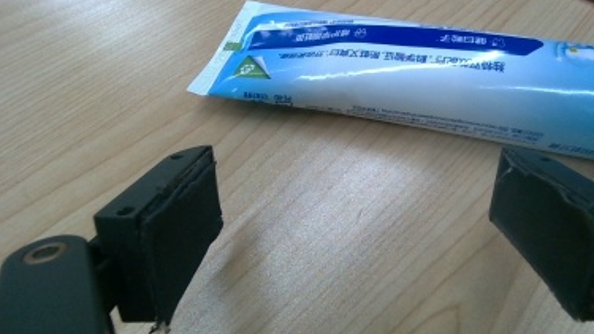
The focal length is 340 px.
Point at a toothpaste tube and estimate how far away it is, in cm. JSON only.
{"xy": [564, 97], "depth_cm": 10.7}
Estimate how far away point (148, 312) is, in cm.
6.7
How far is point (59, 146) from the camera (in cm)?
13.3
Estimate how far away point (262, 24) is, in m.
0.149
